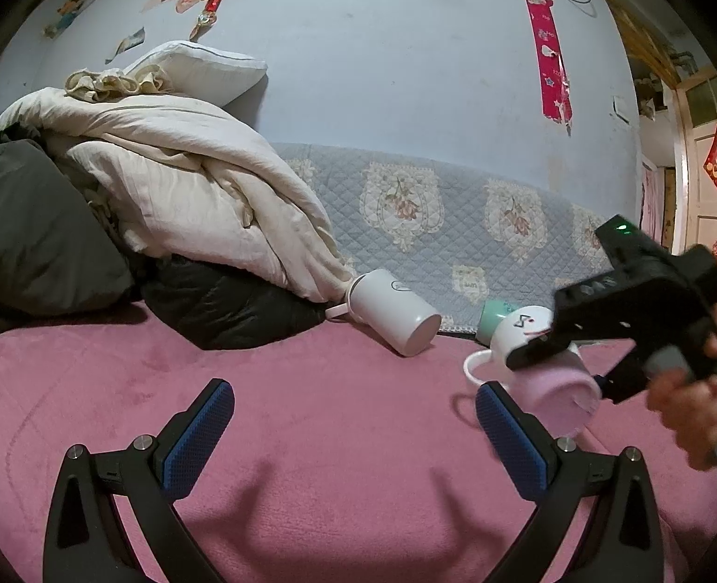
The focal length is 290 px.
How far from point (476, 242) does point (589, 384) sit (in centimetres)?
52.2

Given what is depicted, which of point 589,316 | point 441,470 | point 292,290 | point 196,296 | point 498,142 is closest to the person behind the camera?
point 589,316

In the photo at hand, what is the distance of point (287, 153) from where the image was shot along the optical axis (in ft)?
2.013

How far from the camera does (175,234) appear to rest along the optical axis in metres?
0.267

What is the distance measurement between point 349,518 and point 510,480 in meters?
0.130

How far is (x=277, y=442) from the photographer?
177 millimetres

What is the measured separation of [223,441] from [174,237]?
0.737 feet

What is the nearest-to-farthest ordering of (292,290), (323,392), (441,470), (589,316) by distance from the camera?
(589,316) → (441,470) → (323,392) → (292,290)

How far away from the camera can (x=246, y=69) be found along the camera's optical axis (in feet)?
1.661

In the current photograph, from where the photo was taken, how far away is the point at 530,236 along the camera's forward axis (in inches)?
24.12

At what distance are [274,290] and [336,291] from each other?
0.109 metres

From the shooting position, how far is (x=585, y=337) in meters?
0.144

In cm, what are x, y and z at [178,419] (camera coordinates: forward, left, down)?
(7.3, 5.8, 4.1)

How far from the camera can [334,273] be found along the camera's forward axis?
44.0 centimetres

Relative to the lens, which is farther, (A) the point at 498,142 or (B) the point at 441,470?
(A) the point at 498,142

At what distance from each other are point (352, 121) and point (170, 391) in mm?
720

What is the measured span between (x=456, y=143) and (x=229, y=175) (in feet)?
1.981

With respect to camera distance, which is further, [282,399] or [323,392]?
[323,392]

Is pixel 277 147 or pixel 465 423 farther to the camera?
pixel 277 147

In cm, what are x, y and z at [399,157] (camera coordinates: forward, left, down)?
(62.0, -9.7, -31.5)

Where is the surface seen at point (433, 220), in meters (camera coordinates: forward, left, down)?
(0.614, -0.167, -0.160)

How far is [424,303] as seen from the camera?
14.71 inches

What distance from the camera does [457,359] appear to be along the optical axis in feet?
1.273
